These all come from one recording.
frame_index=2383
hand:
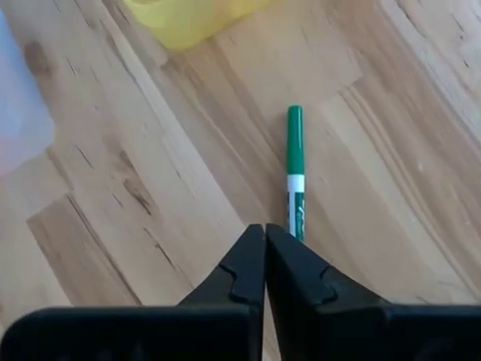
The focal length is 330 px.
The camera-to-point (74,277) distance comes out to 22.4 centimetres.
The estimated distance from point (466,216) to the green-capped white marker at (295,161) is 12.0 centimetres.
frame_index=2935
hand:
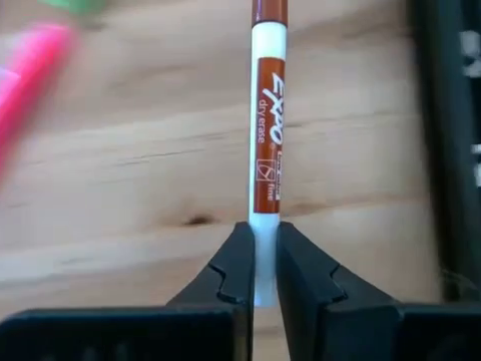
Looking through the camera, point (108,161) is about 13.1 centimetres away.
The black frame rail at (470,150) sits 11.6 centimetres from the camera.
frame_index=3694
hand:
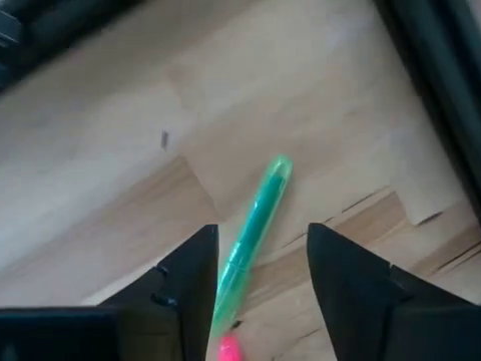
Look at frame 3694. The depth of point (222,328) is 15.8 centimetres.
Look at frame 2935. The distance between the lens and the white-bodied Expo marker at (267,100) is 9.5 centimetres.
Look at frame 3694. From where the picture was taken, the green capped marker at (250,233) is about 14.7 centimetres away.
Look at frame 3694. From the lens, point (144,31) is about 14.2 centimetres away.
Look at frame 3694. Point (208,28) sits 14.2 centimetres from the camera.
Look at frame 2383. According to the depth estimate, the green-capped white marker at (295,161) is 21.5 centimetres from the camera.
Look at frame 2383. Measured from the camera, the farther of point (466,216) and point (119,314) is point (466,216).
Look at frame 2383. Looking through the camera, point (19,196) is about 23.1 centimetres away.
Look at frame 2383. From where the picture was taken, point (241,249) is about 8.3 centimetres away.
